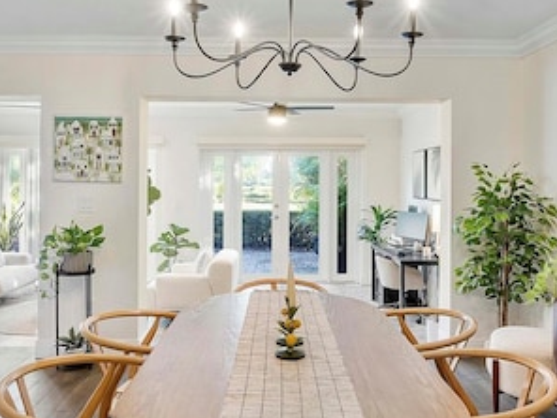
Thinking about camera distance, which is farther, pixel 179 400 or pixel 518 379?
pixel 518 379

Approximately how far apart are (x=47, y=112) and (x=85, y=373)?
77.5 inches

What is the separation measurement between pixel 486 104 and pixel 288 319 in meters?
3.03

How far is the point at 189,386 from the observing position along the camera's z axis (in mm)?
1729

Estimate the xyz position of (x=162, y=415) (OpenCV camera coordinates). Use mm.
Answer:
(-305, 548, 1529)

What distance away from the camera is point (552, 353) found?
309 cm

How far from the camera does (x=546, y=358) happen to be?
3118 mm

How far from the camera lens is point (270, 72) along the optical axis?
427 centimetres

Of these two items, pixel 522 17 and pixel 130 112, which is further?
pixel 130 112

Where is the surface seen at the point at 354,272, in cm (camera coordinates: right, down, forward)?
(108, 87, 780)

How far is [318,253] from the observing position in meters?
7.84

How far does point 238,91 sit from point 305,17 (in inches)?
33.2

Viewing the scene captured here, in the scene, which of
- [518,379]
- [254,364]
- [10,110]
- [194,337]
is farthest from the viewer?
[10,110]

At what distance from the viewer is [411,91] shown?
14.0 ft

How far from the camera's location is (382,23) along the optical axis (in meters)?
3.74

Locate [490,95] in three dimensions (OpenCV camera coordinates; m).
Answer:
(1.66, -0.89, 4.28)

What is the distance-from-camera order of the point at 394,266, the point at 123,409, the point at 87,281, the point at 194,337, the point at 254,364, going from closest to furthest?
the point at 123,409, the point at 254,364, the point at 194,337, the point at 87,281, the point at 394,266

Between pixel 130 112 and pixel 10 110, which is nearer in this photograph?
pixel 130 112

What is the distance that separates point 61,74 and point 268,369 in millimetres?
3354

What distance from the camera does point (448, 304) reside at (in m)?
4.40

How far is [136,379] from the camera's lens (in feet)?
5.93

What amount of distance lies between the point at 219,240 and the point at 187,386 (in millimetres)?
6159

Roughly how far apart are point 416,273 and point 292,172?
8.30 feet
